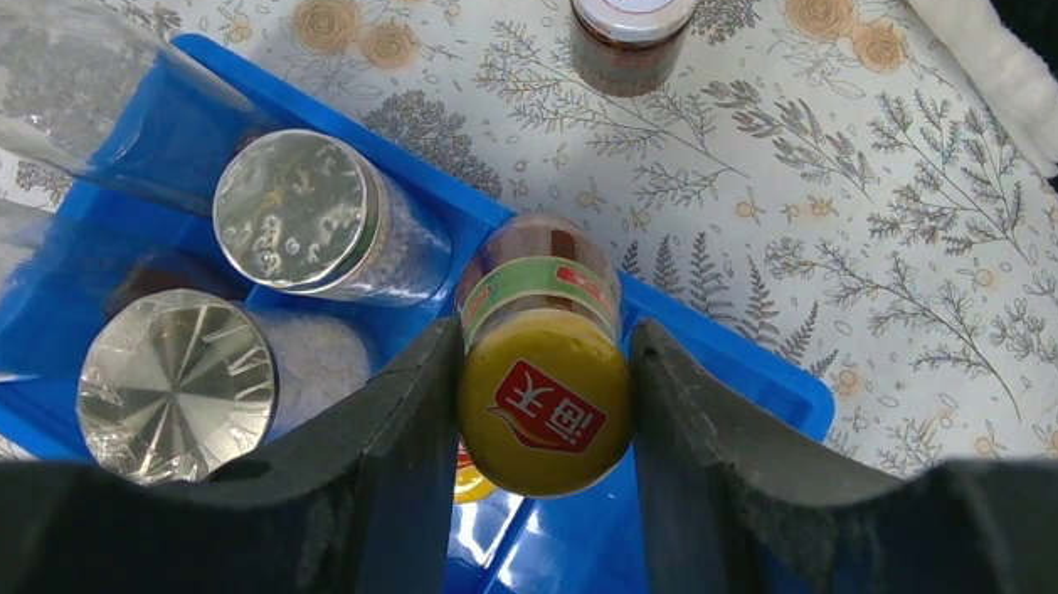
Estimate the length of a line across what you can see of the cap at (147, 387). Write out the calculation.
Real span ~ 6.8 cm
Edges: (78, 393), (275, 378)
Apparent span = sqrt((275 - 78)**2 + (393 - 378)**2) = 198 px
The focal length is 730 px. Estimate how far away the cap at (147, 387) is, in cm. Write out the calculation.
Depth = focal length * real span / apparent span = 730 * 6.8 / 198 = 25.1 cm
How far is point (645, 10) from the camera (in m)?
0.32
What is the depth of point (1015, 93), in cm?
36.3
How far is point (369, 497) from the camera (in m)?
0.07
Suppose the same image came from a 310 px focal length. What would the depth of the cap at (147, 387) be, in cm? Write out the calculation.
Depth = focal length * real span / apparent span = 310 * 6.8 / 198 = 10.6 cm
